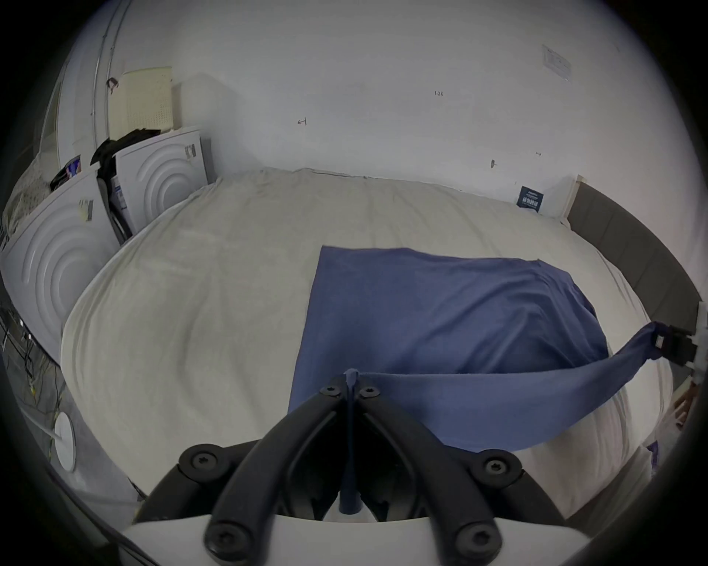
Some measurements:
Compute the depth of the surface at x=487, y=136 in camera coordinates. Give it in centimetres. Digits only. 73.1
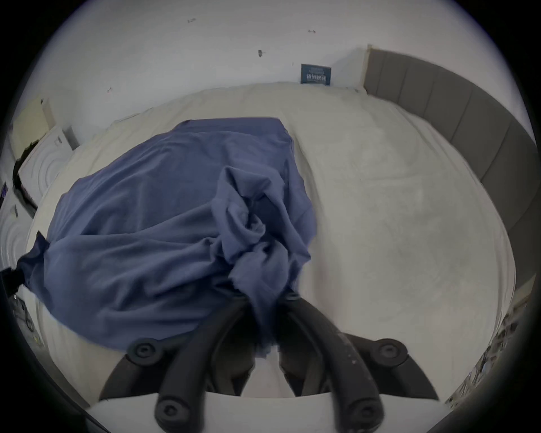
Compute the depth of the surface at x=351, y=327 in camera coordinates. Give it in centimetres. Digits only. 9.6
